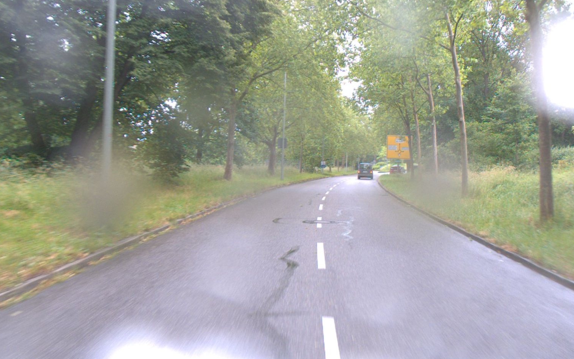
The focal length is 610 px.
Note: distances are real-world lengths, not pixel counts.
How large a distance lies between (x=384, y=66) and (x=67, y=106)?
61.4 ft

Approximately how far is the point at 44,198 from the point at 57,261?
715 cm

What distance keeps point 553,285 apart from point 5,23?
18.9m

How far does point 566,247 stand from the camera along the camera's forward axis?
34.7ft

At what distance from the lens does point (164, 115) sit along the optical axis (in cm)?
2724

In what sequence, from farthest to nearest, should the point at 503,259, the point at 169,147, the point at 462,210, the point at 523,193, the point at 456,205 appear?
the point at 169,147 > the point at 523,193 > the point at 456,205 > the point at 462,210 > the point at 503,259

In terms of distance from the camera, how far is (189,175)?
102 ft

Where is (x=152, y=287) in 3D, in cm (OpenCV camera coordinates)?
(-161, 122, 739)

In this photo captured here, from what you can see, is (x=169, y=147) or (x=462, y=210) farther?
(x=169, y=147)

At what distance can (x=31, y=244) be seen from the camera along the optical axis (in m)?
8.60

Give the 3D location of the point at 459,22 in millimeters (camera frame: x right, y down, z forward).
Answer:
(7636, -6622, 26908)

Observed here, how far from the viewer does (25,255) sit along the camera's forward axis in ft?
27.1

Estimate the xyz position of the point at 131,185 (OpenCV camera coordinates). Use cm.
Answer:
(-542, 20, 2161)

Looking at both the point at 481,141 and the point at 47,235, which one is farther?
the point at 481,141

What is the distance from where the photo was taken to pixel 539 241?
436 inches

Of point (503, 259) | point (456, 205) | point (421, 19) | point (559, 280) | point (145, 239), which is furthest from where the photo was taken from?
point (421, 19)

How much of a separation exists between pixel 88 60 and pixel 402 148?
167 ft

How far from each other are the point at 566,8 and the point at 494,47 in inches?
1264

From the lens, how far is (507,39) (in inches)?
1831

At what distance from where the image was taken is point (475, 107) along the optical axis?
46.6m

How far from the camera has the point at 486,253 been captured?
11366 mm

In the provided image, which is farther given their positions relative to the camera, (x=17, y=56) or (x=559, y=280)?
(x=17, y=56)

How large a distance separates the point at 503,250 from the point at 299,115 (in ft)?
197
